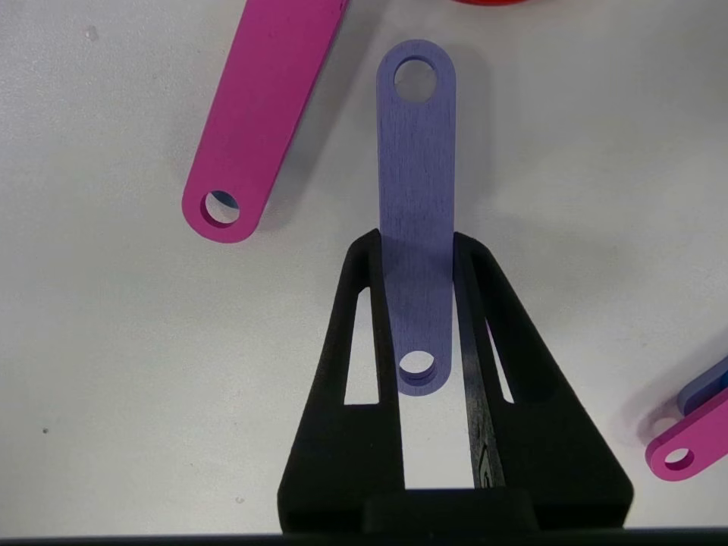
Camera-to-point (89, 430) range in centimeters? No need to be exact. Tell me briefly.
17 cm, roughly.

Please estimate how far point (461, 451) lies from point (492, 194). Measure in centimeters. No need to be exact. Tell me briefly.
Approximately 9 cm.

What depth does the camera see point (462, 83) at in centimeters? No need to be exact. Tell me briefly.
Its depth is about 12 cm.

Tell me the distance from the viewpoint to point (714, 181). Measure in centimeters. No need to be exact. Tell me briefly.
Roughly 13 cm.

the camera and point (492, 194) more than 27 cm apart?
No

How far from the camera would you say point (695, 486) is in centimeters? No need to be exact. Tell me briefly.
17 cm.

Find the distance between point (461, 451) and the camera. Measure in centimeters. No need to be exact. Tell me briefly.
17 cm.

